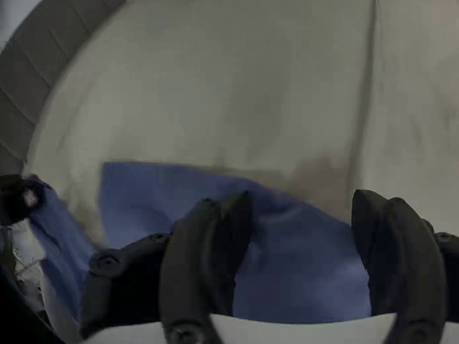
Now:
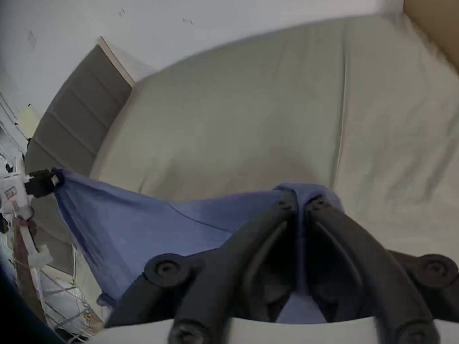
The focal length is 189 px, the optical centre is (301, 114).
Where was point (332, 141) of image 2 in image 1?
[362, 15]
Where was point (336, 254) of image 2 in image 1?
on the gripper
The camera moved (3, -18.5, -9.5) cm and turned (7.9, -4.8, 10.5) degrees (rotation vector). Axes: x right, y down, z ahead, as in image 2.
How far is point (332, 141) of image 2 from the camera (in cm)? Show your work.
Match in image 1: (362, 15)
Lens distortion: too large to triangulate
Estimated depth: about 36.2 cm
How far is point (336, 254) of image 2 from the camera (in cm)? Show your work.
Match in image 1: it moves with the camera, so can't triangulate
Estimated depth: about 6.1 cm
